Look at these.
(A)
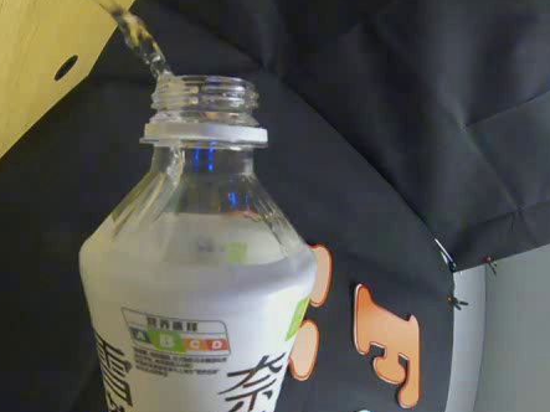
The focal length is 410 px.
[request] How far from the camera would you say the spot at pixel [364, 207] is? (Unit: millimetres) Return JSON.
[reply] {"answer_mm": 956}
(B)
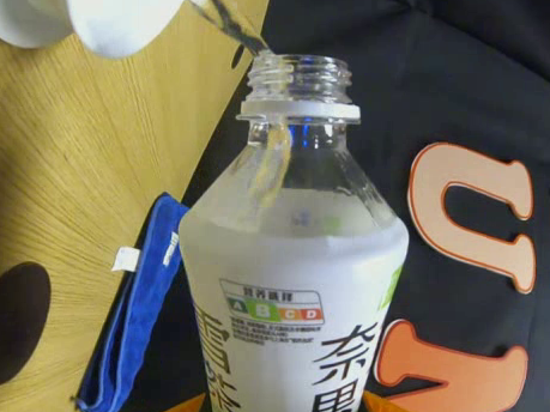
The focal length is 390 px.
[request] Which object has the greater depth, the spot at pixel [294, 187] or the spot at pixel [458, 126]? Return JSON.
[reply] {"answer": "spot at pixel [458, 126]"}
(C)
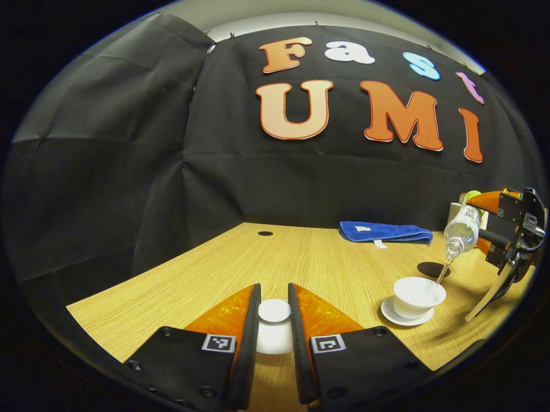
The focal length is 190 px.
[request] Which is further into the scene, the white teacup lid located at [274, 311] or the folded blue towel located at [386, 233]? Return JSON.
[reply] {"answer": "folded blue towel"}
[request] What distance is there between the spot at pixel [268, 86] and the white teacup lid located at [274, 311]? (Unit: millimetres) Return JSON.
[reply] {"answer_mm": 847}
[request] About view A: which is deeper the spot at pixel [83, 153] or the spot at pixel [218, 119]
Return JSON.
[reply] {"answer": "spot at pixel [83, 153]"}
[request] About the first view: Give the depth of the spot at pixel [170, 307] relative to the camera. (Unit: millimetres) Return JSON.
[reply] {"answer_mm": 70}
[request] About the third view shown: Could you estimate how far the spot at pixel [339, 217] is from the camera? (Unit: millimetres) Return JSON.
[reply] {"answer_mm": 718}
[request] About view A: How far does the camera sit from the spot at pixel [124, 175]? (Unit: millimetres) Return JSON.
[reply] {"answer_mm": 592}
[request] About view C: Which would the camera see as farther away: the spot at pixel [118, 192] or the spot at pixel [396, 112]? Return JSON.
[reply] {"answer": "spot at pixel [396, 112]"}
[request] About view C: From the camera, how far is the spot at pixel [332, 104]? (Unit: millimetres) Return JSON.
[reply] {"answer_mm": 603}
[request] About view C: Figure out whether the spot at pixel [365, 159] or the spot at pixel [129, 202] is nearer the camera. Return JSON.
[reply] {"answer": "spot at pixel [129, 202]"}
